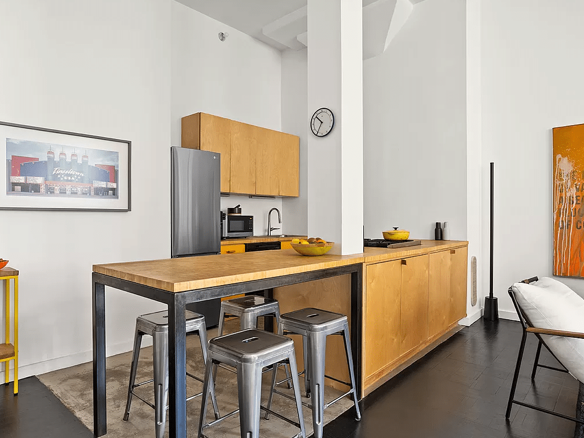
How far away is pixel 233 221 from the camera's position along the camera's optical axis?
195 inches

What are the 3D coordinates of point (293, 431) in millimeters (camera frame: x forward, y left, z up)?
(2233, -6, -1204)

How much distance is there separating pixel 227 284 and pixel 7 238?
2.09m

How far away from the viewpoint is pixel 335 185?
2846 mm

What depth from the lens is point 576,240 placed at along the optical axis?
13.8 ft

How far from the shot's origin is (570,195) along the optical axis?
4.24 m

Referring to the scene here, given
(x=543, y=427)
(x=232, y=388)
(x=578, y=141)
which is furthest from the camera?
(x=578, y=141)

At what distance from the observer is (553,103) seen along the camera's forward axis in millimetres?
4388

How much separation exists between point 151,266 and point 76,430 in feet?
3.47

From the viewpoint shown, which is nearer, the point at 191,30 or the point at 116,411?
the point at 116,411

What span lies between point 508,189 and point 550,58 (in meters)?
1.47

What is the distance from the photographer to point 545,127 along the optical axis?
444 cm

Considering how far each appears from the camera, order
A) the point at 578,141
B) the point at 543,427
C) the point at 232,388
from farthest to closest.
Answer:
the point at 578,141
the point at 232,388
the point at 543,427

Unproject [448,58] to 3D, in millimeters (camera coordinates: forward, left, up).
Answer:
(4619, -1804, 1860)

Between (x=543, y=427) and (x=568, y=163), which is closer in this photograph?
(x=543, y=427)

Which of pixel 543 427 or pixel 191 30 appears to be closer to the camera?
pixel 543 427

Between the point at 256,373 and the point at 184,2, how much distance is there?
184 inches

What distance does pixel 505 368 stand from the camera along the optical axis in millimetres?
3213

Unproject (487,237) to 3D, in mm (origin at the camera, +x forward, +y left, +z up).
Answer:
(4892, -2373, -227)

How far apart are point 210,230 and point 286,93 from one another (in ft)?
9.97

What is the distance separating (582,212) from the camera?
417 cm

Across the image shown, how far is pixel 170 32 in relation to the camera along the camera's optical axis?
3994mm

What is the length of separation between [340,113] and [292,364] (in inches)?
69.6
